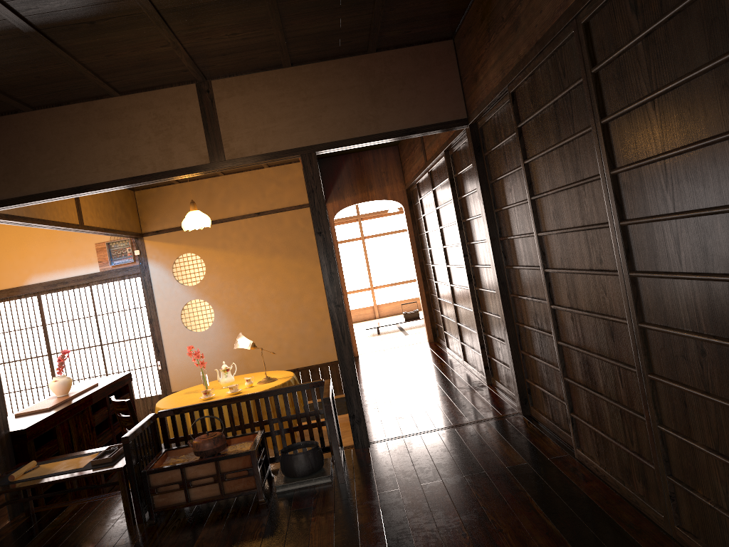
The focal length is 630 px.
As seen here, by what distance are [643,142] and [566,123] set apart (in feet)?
2.10

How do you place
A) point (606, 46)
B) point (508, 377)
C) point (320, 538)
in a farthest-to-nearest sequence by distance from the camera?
1. point (508, 377)
2. point (320, 538)
3. point (606, 46)

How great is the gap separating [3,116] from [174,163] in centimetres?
115

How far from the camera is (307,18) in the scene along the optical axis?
350 centimetres

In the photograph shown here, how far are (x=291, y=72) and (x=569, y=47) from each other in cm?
218

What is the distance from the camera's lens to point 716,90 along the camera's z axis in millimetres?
1681

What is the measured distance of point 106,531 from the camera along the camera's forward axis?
11.6 feet

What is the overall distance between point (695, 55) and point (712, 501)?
142 cm

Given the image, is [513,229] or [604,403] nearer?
[604,403]

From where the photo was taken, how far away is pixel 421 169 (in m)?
6.62

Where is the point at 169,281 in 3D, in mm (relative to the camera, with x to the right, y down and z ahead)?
(-2474, 336, 8018)

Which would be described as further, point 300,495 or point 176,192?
point 176,192

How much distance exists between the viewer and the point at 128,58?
358 centimetres

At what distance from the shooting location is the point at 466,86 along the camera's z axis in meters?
4.18

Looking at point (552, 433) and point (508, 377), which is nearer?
point (552, 433)

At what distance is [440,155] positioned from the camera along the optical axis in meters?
5.51

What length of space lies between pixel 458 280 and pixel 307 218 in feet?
9.33

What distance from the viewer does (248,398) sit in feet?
13.6

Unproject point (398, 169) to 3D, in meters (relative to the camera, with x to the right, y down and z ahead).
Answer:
(0.44, -1.11, 8.16)

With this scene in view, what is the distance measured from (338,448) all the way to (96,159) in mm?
2440

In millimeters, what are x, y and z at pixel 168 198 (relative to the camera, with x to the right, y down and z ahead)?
(-2495, -723, 8028)

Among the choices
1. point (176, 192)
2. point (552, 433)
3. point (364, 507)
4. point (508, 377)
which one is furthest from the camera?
point (176, 192)

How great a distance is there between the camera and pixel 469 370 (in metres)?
6.01
